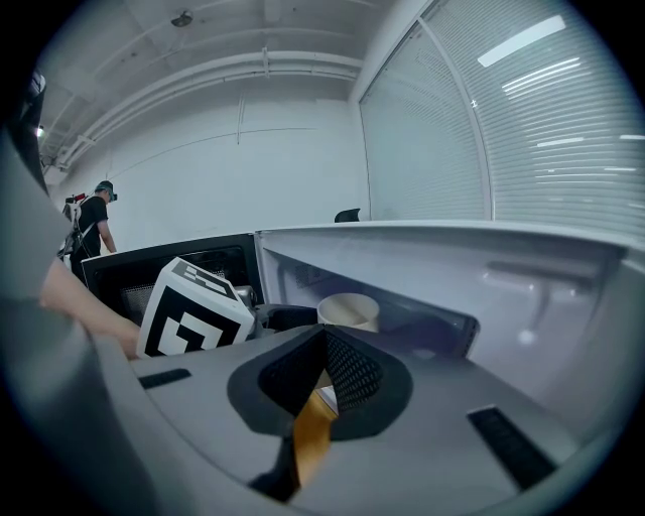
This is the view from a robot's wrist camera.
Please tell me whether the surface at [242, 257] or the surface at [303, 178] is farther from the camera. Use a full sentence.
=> Depth comparison of the surface at [242, 257] and the surface at [303, 178]: the farther is the surface at [303, 178].
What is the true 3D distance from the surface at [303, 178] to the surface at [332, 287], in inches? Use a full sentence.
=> The vector from the surface at [303, 178] to the surface at [332, 287] has a length of 61.5 in.
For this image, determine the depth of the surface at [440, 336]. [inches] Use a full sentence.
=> The surface at [440, 336] appears at a camera distance of 9.4 in.
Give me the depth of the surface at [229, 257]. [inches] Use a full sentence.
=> Seen from the camera, the surface at [229, 257] lies at a depth of 9.7 in.
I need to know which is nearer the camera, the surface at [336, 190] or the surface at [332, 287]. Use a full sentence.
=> For the surface at [336, 190] versus the surface at [332, 287], closer to the camera is the surface at [332, 287].
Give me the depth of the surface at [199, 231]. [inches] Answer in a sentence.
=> The camera's distance to the surface at [199, 231] comes out to 57.0 in.
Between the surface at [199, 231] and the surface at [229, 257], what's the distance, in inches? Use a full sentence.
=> The surface at [199, 231] and the surface at [229, 257] are 69.5 in apart.
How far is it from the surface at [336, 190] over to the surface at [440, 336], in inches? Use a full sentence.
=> The estimated distance from the surface at [440, 336] to the surface at [336, 190] is 68.0 in.
